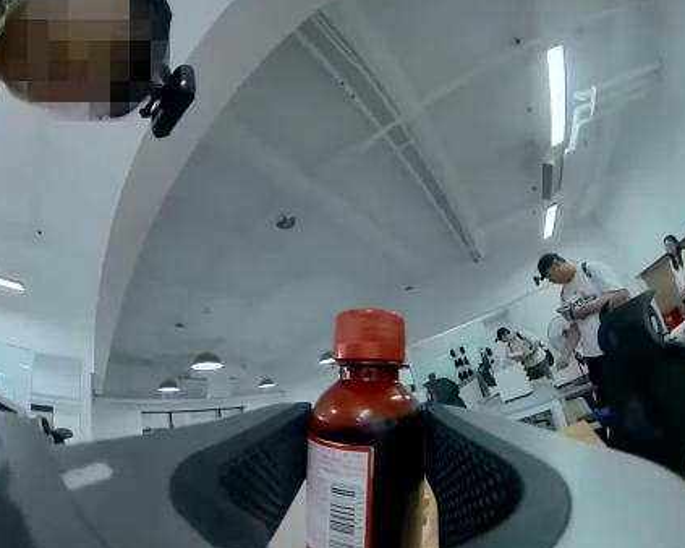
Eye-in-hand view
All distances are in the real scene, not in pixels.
What's the straight distance from pixel [347, 209] over to pixel [376, 226]?
Roughly 0.67 meters
Pixel [327, 65] is how far from pixel [149, 393]?
Roughly 8.89 meters
does pixel [149, 393] exceed 10 meters in distance from the camera
No
Now determine: pixel [258, 192] or pixel [327, 65], which is farther from the camera?
Pixel [258, 192]
How far are pixel [180, 282] and pixel [515, 260] from each other?
Roughly 6.90 meters
When you look at this photo, can you tell me which of the two, pixel [347, 209] or pixel [180, 282], is positioned farther away from the camera that took it?
Pixel [180, 282]
Which object has the greater depth, pixel [376, 226] or pixel [515, 260]?
Pixel [515, 260]
